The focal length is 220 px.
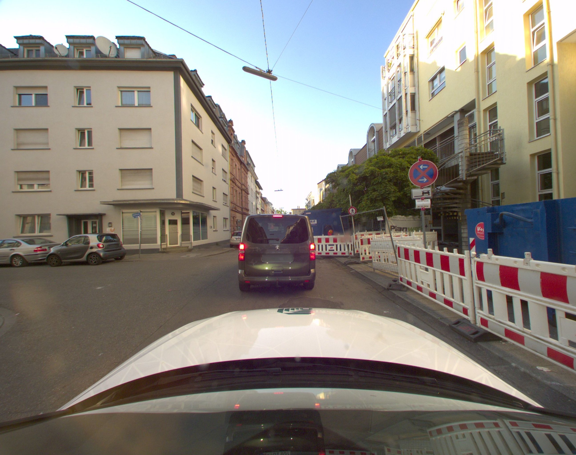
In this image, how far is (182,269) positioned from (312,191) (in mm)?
70044

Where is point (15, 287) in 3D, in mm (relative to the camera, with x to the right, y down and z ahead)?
(-8362, 1827, 6526)

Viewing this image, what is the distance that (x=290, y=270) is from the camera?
4870 mm

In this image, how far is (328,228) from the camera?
490 inches

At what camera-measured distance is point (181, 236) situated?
52.4ft

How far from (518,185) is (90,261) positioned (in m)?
19.6

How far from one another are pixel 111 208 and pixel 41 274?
713 cm

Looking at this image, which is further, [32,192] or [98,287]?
[32,192]

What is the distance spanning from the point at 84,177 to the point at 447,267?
21.5m

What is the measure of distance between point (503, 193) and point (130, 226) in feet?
68.5

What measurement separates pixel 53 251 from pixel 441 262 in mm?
15538

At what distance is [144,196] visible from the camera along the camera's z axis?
14330 mm

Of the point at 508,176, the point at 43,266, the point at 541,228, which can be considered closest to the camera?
the point at 541,228

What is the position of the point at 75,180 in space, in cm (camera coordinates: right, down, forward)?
(-1424, -298, 1417)

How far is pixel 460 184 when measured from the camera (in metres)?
8.47

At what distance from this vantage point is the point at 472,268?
2895mm

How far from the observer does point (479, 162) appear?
342 inches

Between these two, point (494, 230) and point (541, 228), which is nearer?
point (541, 228)

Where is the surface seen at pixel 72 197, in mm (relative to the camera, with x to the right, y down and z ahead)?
(-14417, -1876, 14139)

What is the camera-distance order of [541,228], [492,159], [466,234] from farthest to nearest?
[492,159] → [466,234] → [541,228]

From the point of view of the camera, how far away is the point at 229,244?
21351 millimetres

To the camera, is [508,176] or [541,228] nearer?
[541,228]

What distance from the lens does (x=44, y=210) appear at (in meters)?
14.0
